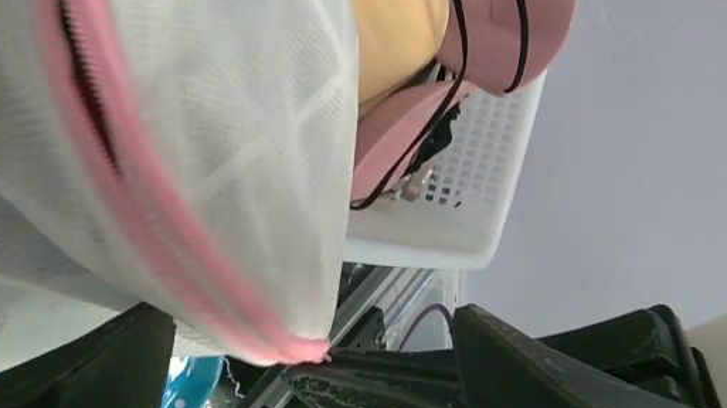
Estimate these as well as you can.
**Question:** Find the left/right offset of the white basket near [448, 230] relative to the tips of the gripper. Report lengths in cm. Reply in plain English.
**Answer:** Roughly 11.8 cm right for the white basket near [448, 230].

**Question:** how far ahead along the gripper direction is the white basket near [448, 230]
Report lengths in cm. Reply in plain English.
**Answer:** It's 26.0 cm.

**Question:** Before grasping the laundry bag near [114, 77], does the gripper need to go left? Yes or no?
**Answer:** yes

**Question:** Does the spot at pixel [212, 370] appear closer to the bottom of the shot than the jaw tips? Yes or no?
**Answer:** Yes.

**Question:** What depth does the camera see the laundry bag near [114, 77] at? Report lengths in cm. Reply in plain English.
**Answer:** Its depth is about 10.3 cm.

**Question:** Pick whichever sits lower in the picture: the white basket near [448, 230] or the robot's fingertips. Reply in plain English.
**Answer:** The robot's fingertips are lower in the picture.

